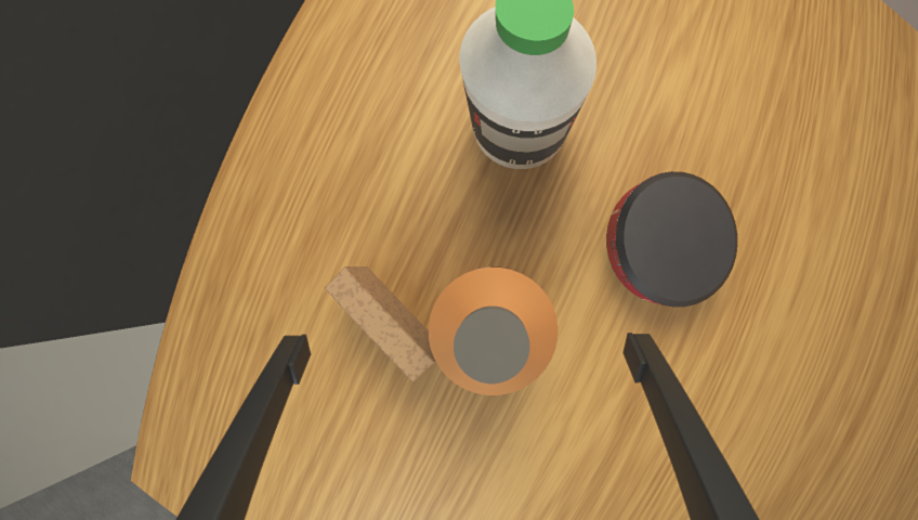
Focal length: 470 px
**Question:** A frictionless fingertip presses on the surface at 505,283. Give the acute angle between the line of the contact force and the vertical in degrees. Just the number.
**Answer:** 55

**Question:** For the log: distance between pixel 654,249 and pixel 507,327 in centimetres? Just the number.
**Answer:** 13.5

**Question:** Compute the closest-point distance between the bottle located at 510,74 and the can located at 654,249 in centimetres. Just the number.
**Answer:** 5.2

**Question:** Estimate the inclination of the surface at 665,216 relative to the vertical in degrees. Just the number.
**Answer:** 90

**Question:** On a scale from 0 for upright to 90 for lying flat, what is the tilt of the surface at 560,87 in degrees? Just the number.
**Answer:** 33

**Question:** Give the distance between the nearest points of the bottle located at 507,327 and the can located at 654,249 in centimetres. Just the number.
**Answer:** 5.2

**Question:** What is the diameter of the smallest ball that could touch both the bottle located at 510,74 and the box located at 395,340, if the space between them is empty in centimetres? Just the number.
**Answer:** 11.0

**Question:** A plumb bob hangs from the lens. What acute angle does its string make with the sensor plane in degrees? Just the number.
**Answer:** 85

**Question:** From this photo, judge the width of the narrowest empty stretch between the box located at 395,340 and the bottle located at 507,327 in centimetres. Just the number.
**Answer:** 0.9

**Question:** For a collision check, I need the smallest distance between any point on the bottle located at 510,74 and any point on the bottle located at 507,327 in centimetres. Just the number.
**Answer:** 6.6

